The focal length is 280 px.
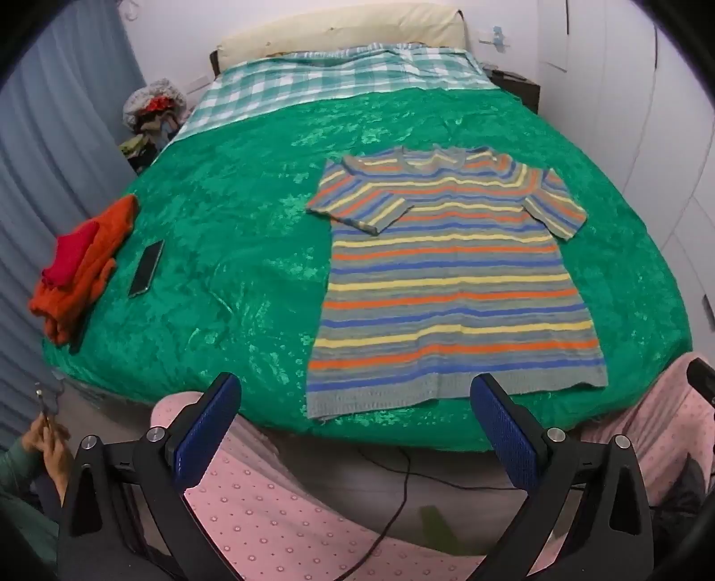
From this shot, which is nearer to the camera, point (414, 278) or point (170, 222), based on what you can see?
point (414, 278)

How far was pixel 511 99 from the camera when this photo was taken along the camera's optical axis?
75.9cm

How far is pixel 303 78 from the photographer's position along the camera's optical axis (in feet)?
3.836

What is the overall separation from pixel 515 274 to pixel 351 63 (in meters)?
1.527

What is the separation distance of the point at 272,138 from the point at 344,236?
2.011ft

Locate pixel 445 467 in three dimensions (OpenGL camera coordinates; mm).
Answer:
(268, -483, -641)

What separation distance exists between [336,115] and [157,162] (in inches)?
39.66

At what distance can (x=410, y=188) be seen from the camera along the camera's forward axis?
0.488m

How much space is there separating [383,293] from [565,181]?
19.95 inches

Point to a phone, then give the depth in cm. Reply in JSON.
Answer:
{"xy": [146, 267], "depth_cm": 51.8}

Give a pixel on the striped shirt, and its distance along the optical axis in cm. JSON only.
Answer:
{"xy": [452, 286], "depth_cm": 35.6}

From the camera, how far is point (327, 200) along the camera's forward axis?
49.0 cm

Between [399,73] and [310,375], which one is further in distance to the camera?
[399,73]

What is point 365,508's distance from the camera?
61.0cm

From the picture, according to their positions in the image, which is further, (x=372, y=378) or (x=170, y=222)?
(x=170, y=222)

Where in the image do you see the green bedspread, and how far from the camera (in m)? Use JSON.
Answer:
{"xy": [250, 250], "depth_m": 0.459}

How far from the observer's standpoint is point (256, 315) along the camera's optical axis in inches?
14.77

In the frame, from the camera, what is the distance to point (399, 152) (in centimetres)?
56.6

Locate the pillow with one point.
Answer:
(344, 29)

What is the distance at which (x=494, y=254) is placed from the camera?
374 mm

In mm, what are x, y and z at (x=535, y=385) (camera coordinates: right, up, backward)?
(220, -105, -263)
